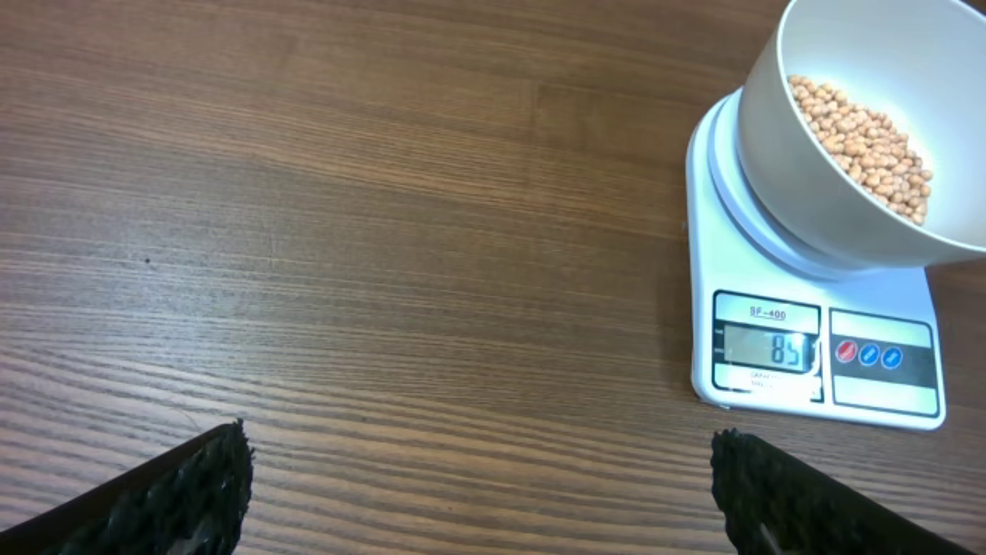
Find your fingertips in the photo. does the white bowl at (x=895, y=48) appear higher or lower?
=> higher
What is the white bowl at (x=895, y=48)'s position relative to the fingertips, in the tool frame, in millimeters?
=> right 240 mm, up 65 mm and forward 257 mm
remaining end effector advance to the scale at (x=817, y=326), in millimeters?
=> about 173 mm
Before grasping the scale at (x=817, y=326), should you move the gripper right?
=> yes
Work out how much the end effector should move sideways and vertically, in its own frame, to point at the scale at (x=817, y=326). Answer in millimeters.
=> right 185 mm and down 77 mm
